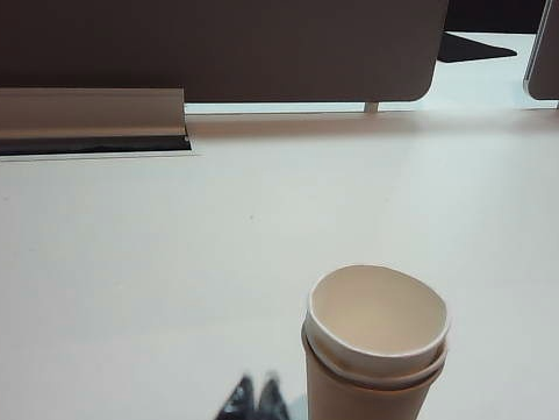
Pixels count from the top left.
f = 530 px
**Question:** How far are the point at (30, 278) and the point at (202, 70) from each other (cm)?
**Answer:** Estimated: 42.0 cm.

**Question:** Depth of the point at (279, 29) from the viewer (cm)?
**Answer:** The camera is 76.5 cm from the point at (279, 29).

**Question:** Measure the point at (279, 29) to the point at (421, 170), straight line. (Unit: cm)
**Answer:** Roughly 29.3 cm in a straight line.

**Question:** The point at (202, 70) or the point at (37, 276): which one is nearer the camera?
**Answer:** The point at (37, 276), by the look of it.

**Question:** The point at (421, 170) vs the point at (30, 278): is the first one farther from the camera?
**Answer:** yep

